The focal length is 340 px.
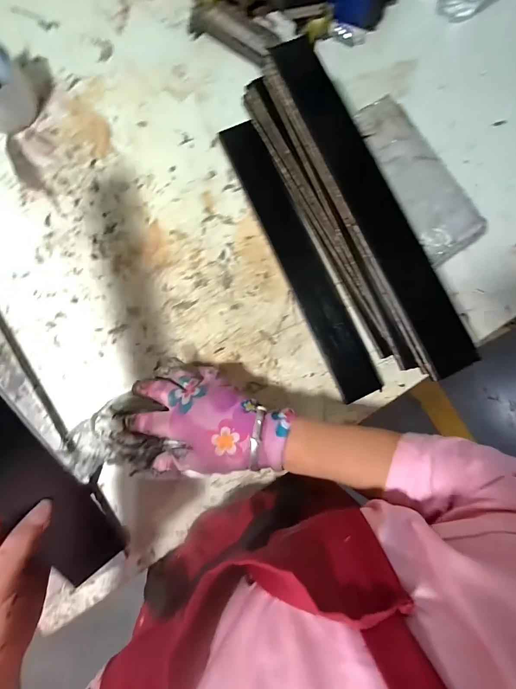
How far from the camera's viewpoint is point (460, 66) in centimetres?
51.1

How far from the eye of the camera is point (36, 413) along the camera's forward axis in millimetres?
407

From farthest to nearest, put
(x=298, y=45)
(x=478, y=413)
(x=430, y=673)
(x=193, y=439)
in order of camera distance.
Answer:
(x=478, y=413) → (x=298, y=45) → (x=193, y=439) → (x=430, y=673)

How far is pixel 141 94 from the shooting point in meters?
0.47

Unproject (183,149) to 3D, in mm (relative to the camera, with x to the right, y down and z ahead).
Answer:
(-104, -270, 472)

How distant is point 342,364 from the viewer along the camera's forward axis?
431 mm

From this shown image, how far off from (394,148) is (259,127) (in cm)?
17.6

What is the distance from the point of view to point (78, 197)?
454 mm

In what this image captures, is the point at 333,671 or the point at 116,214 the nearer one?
the point at 333,671

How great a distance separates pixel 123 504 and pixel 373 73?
68.5 cm

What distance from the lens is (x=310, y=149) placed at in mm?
385

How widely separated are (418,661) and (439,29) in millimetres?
749

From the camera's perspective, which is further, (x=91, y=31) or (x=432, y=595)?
(x=91, y=31)

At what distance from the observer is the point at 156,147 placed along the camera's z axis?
1.535 ft

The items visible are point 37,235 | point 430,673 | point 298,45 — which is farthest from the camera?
point 37,235

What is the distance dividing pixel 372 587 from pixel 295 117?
43.8 centimetres

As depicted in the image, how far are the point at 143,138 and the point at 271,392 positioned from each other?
38.7 cm

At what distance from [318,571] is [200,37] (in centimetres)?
64.3

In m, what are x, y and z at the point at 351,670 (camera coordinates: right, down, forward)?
(0.046, 0.158, 0.165)

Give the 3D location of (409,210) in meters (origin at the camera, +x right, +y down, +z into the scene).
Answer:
(0.180, -0.159, 0.405)

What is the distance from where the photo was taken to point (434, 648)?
16.3cm

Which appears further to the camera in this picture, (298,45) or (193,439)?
(298,45)

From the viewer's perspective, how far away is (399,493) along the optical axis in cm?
29.4
